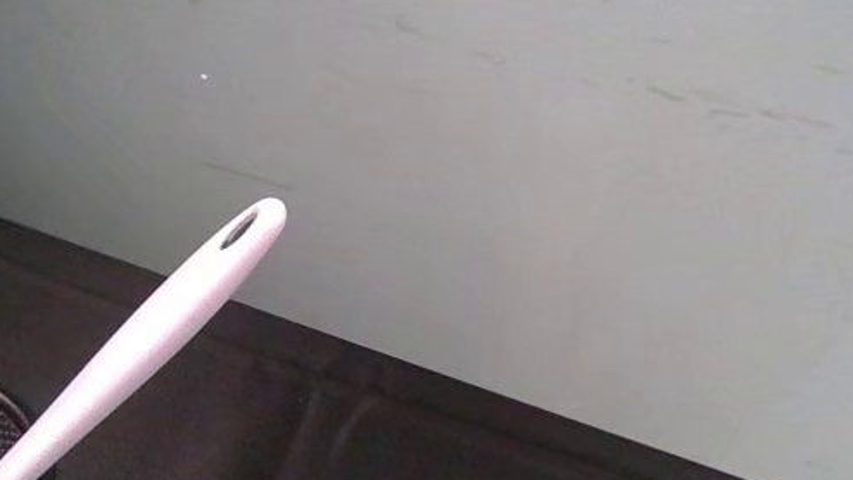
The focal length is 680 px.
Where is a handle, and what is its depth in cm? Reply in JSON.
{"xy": [173, 313], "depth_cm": 14.0}
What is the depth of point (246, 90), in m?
0.683
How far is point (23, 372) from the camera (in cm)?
33.1
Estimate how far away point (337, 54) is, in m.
0.641
